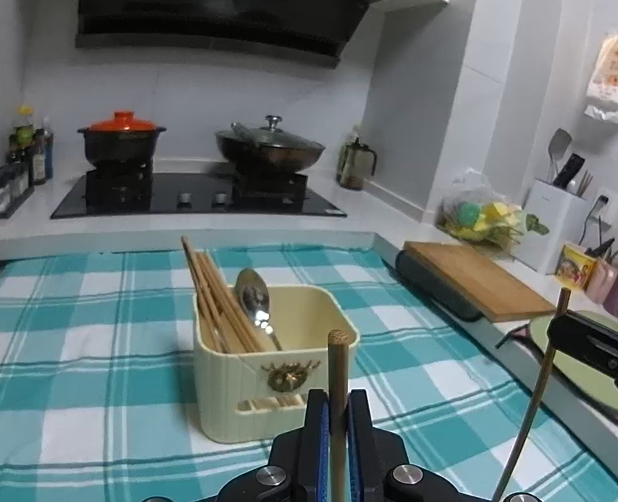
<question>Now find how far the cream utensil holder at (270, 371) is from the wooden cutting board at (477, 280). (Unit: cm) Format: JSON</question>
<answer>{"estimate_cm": 52.4}</answer>
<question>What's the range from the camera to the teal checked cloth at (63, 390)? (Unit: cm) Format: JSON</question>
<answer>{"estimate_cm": 36.5}</answer>
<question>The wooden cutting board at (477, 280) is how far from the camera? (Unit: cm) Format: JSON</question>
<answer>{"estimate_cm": 69.7}</answer>
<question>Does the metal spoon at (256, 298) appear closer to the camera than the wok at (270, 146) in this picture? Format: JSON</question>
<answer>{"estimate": true}</answer>
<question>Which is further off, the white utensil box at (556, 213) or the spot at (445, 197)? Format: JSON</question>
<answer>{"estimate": "spot at (445, 197)"}</answer>
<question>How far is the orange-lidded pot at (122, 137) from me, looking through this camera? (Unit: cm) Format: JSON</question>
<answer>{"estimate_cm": 82.8}</answer>
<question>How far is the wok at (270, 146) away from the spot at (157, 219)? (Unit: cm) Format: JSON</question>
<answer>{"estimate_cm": 33.6}</answer>
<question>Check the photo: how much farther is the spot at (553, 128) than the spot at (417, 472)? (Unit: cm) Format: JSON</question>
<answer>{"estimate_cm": 84.0}</answer>
